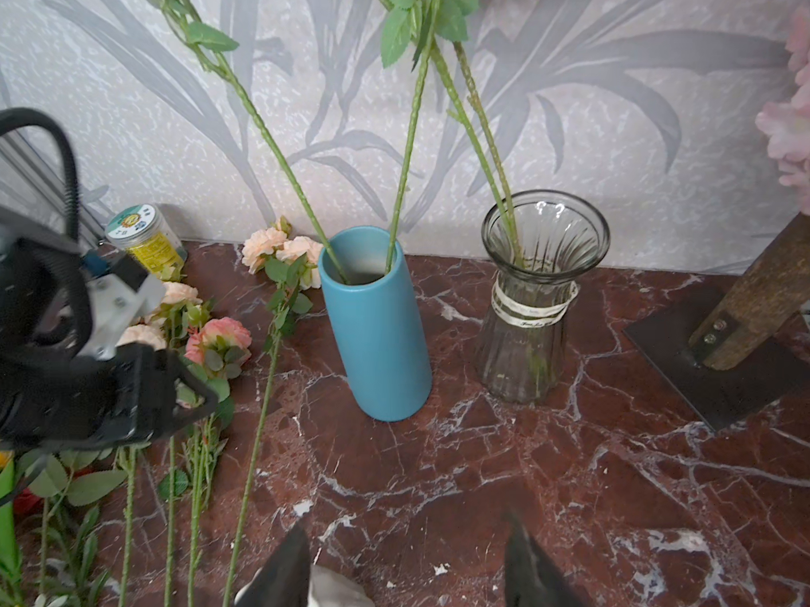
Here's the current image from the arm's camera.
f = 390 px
- Give the along-axis distance from the fingertip plane to the jar at pixel (x=561, y=249). Measure in mm.
- 276mm
- Straight-line distance, gripper fingertips to the green stem at pixel (x=236, y=545), in mm?
- 399mm
- left or right to line up w/ the jar at pixel (x=561, y=249)?
- Right
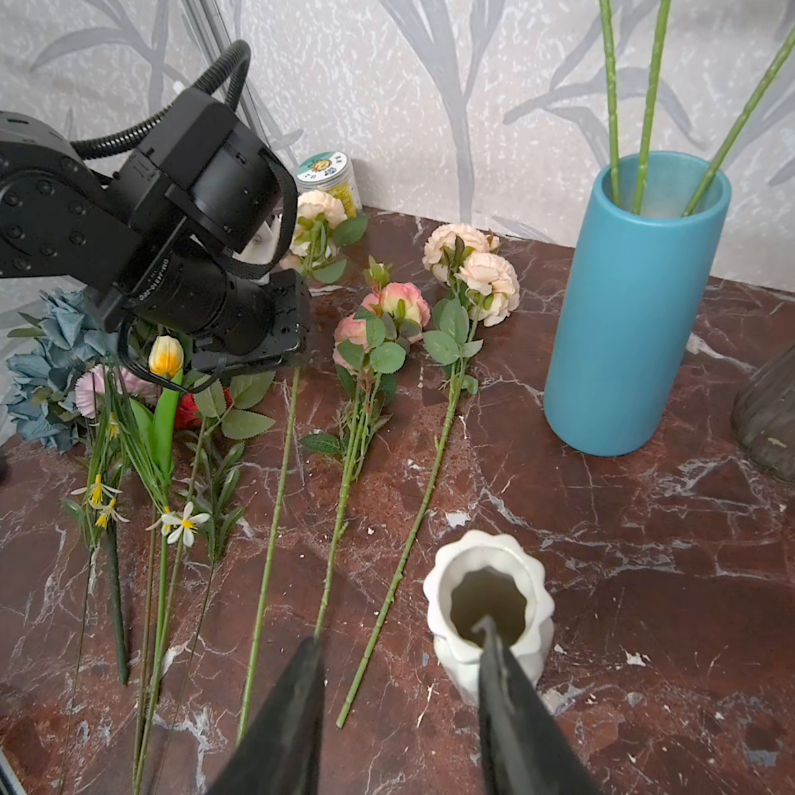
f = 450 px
- Give the along-axis distance from the fingertip plane to the white vase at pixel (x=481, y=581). Measure in mm.
- 87mm
- Straight-line distance, gripper fingertips to the stem at pixel (x=791, y=42), in mm?
- 308mm
- left or right to line up w/ the white vase?
- Right
